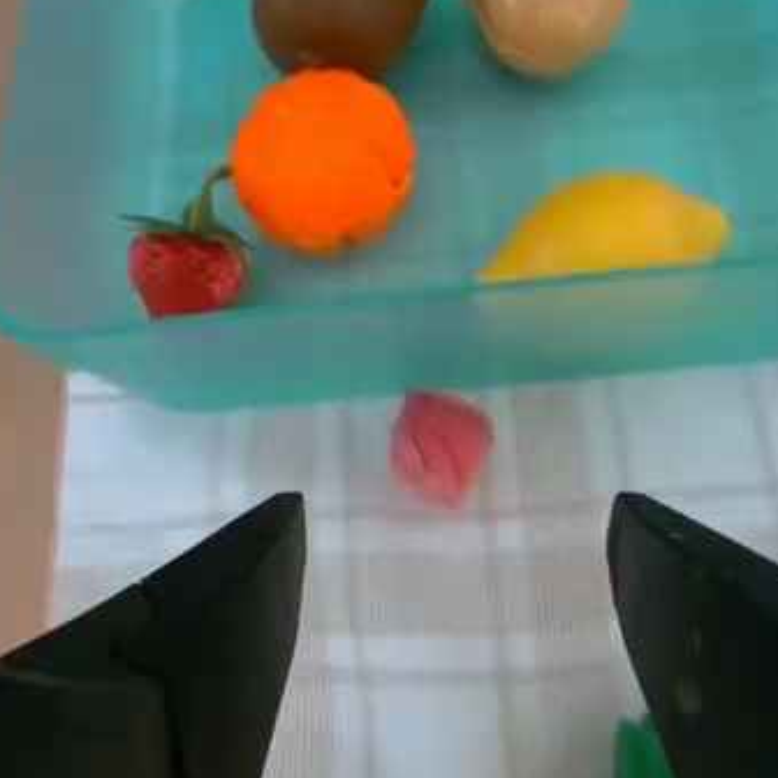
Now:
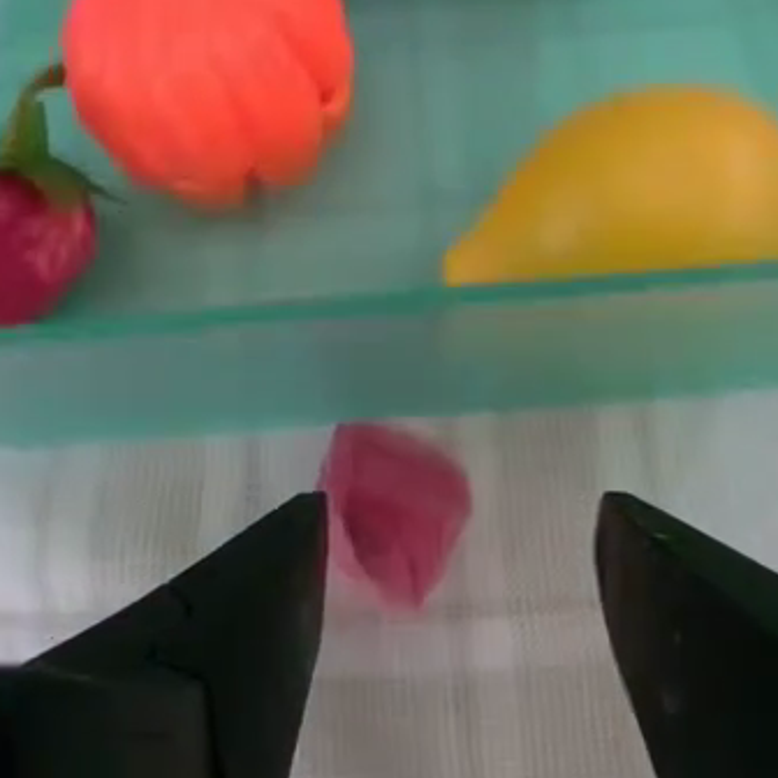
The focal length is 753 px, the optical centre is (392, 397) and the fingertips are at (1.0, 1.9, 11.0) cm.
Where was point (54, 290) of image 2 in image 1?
[223, 307]
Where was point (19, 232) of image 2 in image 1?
[205, 270]
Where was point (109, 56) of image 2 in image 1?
[260, 161]
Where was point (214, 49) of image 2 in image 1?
[323, 155]
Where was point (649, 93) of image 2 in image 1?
[604, 175]
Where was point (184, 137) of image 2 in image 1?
[304, 210]
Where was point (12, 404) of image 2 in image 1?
[190, 373]
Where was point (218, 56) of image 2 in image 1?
[326, 159]
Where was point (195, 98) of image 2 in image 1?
[311, 185]
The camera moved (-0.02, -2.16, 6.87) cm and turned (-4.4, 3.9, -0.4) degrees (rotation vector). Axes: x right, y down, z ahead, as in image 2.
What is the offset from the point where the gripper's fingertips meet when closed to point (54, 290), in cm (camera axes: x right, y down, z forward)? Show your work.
Same point in image 1: (223, 307)
Lens distortion: small
With the camera's turn undone = (223, 307) rotated by (4.4, -3.9, 0.4) degrees = (167, 244)
Parallax in x = 167 - 54 = 113 px
Pixels from centre = 167 - 392 = -225 px
Depth = (focal length * move right - pixels from centre * move ahead) / parallax = (753 * (-0.02) - (-225) * 6.87) / 113 = (-15.06 - (-1545.75)) / 113 = 1530.69 / 113 = 13.5 cm
Right of the camera = (x - centre x) * depth / focal length = (54 - 392) * 13.5 / 753 = -6.1 cm
Down from the camera = (y - centre y) * depth / focal length = (290 - 397) * 13.5 / 753 = -1.9 cm
Offset = (right, down, depth) - fingertips = (-6.1, -1.9, 13.5) - (1.0, 1.9, 11.0) = (-7.1, -3.8, 2.5) cm
Between the fingers? no
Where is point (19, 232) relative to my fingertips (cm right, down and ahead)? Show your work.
Same point in image 1: (205, 270)
Lens distortion: small
With the camera's turn undone = (205, 270) rotated by (4.4, -3.9, 0.4) degrees = (147, 205)
Parallax in x = 147 - 19 = 128 px
Pixels from centre = 147 - 392 = -245 px
Depth = (focal length * move right - pixels from centre * move ahead) / parallax = (753 * (-0.02) - (-245) * 6.87) / 128 = (-15.06 - (-1683.15)) / 128 = 1668.09 / 128 = 13.0 cm
Right of the camera = (x - centre x) * depth / focal length = (19 - 392) * 13.0 / 753 = -6.4 cm
Down from the camera = (y - centre y) * depth / focal length = (232 - 397) * 13.0 / 753 = -2.8 cm
Offset = (right, down, depth) - fingertips = (-6.4, -2.8, 13.0) - (1.0, 1.9, 11.0) = (-7.4, -4.7, 2.0) cm
Between the fingers? no
